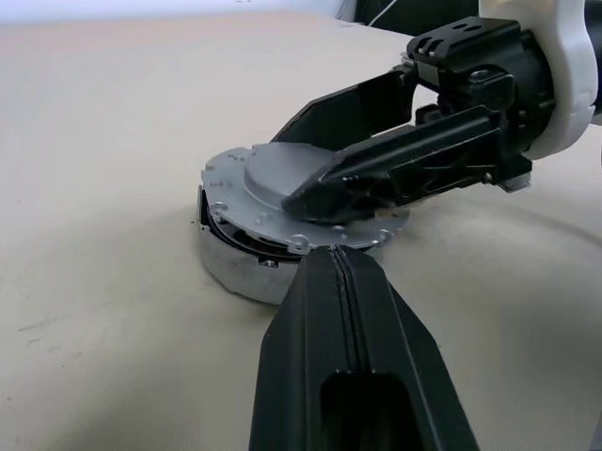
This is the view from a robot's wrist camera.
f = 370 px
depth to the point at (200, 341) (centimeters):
14.1
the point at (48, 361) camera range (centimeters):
12.7
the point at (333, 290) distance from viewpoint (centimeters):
6.9
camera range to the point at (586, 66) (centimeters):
13.0
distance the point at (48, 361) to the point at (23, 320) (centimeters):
2.3
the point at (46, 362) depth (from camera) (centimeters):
12.7
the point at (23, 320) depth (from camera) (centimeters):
13.8
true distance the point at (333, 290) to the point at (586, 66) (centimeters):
13.2
